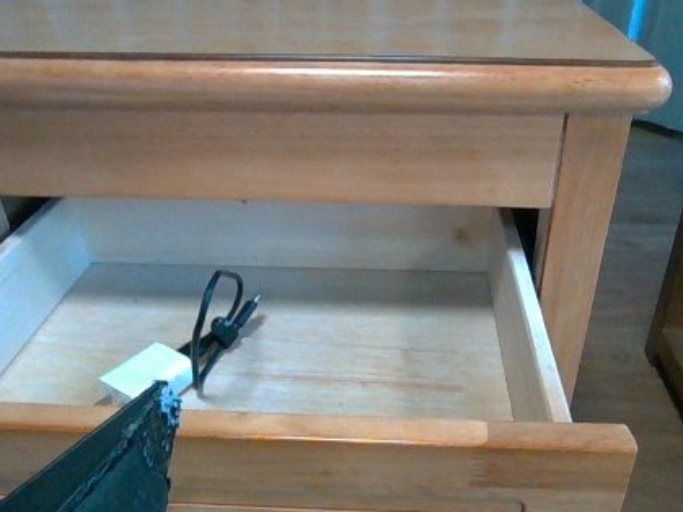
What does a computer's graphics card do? It processes and produces the images that are shown on the screen.
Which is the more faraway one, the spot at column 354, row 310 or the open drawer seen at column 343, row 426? The spot at column 354, row 310.
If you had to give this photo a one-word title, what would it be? Drawer
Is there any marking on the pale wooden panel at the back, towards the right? Yes, there is a small brownish spot that looks like a knot in the wood.
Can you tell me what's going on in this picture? A wooden drawer is pulled open, with a small white block and a bundled black cable inside, and a dark gripper finger reaches in at the lower left.
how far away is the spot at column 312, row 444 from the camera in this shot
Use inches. Approx. 9.7 inches.
